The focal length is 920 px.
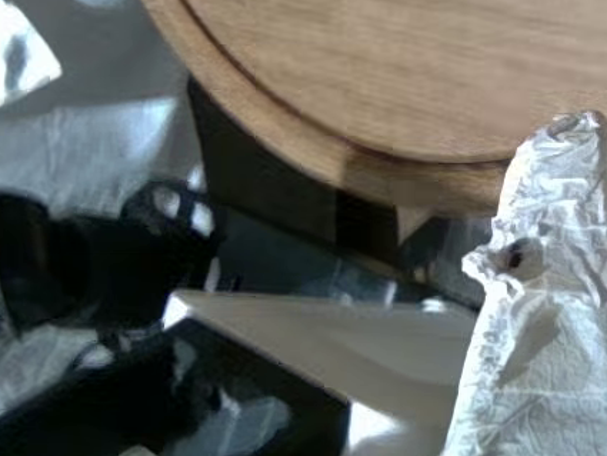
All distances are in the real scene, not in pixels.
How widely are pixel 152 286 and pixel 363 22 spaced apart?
0.420 m

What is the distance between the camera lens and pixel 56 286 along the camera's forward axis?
0.649 m

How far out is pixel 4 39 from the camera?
2.397 feet

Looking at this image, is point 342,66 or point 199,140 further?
point 199,140

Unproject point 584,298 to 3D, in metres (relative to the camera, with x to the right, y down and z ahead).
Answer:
(0.028, 0.007, 0.090)

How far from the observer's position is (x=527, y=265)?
0.095 metres

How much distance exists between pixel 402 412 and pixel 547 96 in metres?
0.119

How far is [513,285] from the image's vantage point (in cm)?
9.3

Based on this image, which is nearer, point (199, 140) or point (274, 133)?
point (274, 133)

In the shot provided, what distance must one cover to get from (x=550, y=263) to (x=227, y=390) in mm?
262

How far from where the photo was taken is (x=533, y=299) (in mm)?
91

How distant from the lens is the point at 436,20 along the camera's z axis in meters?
0.297

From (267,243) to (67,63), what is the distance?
9.99 inches

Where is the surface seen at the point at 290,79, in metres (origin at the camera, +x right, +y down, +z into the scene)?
(-0.004, -0.058, 0.370)

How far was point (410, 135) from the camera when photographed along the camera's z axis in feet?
1.068

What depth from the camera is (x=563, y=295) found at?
3.56 inches

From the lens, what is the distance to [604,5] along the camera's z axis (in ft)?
0.813

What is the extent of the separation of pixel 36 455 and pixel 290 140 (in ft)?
0.474

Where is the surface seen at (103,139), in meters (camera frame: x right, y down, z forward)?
(-0.168, -0.078, 0.870)

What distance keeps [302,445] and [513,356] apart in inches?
8.94
